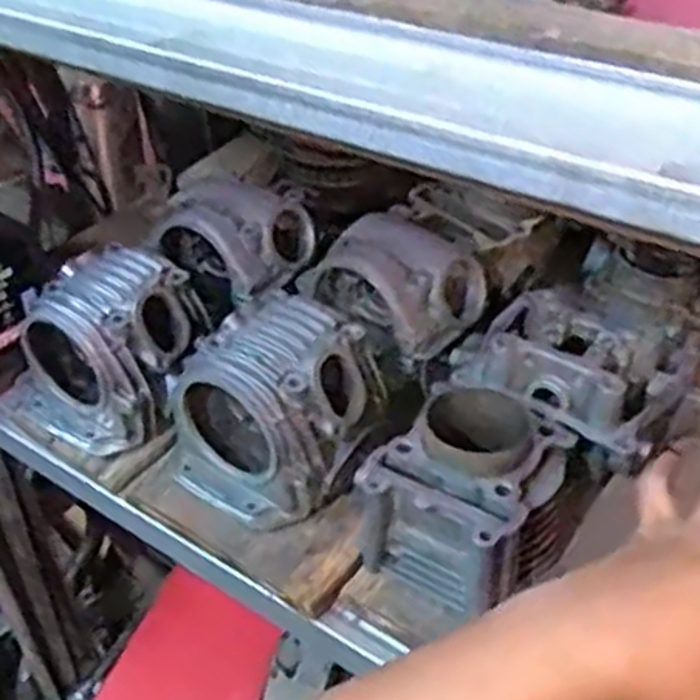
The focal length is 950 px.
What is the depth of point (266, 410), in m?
0.606
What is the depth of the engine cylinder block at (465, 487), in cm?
59.3
